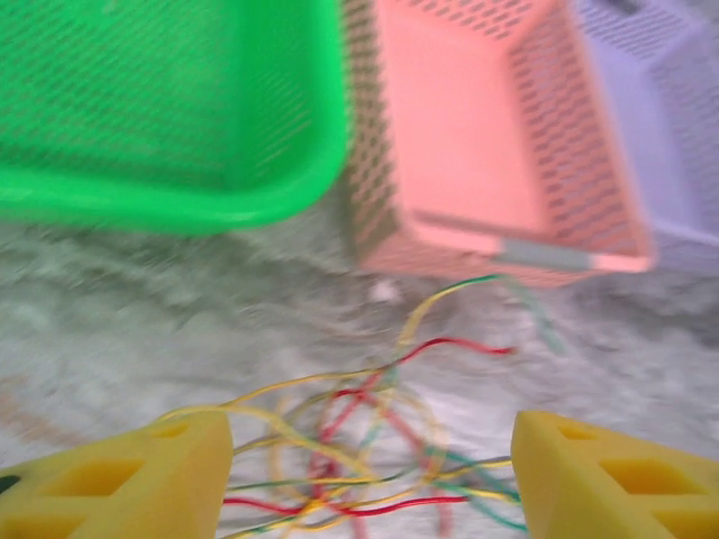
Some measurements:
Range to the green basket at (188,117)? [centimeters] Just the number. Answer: 28.4
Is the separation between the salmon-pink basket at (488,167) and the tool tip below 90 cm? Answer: Yes.
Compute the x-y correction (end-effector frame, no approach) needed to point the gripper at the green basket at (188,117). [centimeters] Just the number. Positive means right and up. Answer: [-11.9, 3.9]
